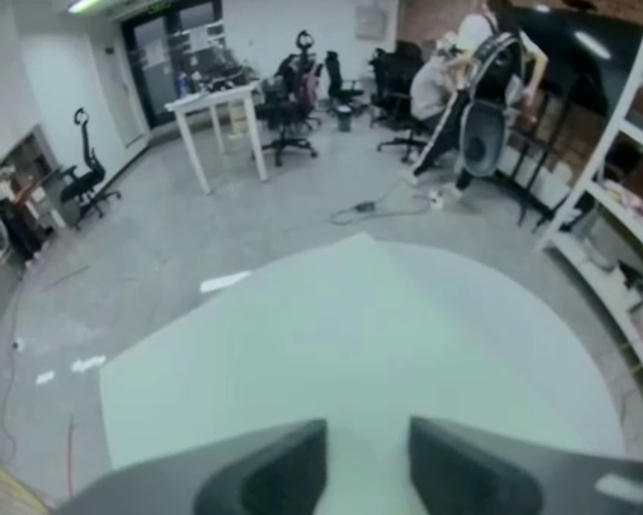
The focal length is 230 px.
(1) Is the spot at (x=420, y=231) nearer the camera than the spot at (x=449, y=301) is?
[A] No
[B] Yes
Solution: A
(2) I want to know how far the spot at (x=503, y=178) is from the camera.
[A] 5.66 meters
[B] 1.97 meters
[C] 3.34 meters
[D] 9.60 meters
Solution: B
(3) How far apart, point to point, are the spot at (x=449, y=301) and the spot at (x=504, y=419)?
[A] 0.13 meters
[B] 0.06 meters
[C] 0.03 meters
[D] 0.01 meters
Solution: A
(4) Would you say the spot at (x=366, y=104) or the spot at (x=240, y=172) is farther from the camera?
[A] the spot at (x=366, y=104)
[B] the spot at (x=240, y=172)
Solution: A
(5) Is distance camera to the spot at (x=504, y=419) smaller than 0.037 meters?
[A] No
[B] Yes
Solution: A
